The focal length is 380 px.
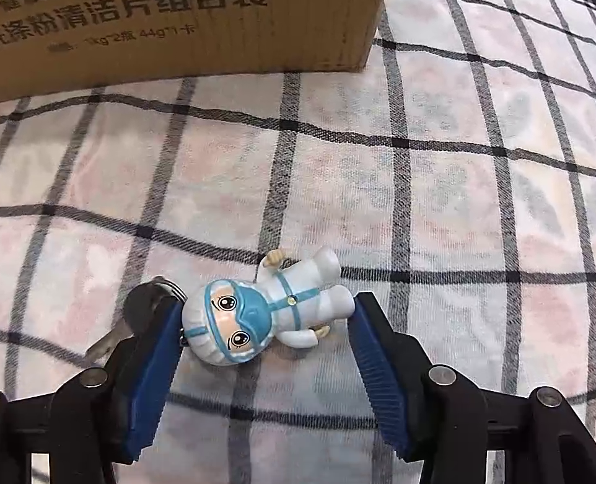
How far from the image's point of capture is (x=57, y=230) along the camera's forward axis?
14.5cm

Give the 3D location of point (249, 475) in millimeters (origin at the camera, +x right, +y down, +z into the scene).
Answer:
(-16, 87, 123)

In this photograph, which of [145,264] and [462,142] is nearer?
[145,264]

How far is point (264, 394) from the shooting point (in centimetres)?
13.2

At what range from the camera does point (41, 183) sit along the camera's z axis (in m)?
0.151

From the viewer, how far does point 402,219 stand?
0.153 m

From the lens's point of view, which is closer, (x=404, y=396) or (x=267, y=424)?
(x=404, y=396)

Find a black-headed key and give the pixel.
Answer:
(136, 318)

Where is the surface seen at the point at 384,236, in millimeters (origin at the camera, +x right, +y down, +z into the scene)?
(35, -2, 151)

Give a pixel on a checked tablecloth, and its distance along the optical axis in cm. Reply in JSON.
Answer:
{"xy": [446, 163], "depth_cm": 16.1}

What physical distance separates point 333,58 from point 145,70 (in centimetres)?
9.0

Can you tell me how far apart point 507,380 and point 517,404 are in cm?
7.2

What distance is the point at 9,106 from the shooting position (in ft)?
0.530

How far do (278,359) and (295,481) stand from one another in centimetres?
4.9

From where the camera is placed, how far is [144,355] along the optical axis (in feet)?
0.282

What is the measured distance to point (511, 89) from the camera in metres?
0.177

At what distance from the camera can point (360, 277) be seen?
0.477 ft

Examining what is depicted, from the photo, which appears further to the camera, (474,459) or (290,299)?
(290,299)

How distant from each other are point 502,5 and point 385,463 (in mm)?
278
